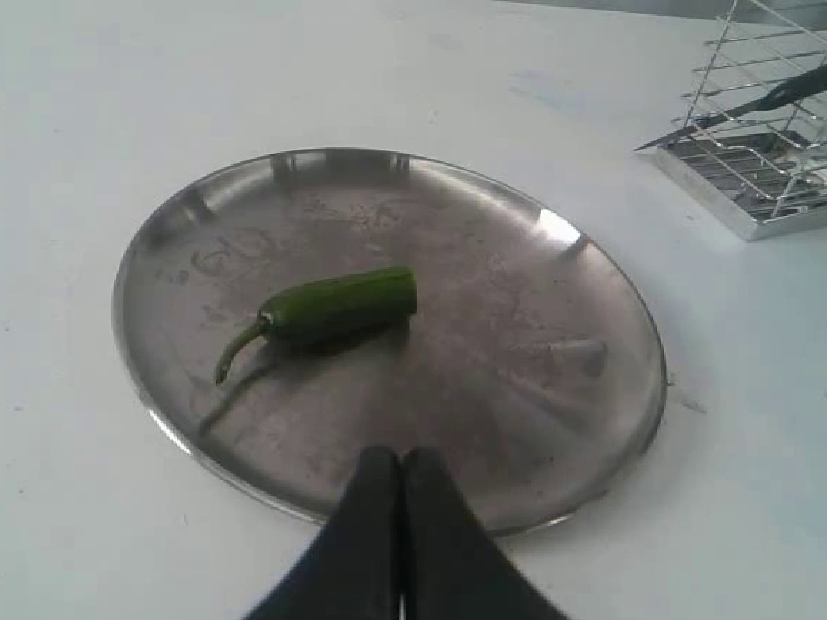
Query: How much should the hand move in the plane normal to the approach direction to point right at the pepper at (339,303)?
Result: It's 2.6 cm to the left and 3.5 cm down in the gripper's frame.
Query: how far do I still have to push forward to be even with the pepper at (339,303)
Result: 19.3 cm along the approach axis.
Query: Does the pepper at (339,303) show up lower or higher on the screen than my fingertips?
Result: The pepper at (339,303) is higher in the frame.
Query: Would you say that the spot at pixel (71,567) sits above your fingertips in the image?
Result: No.
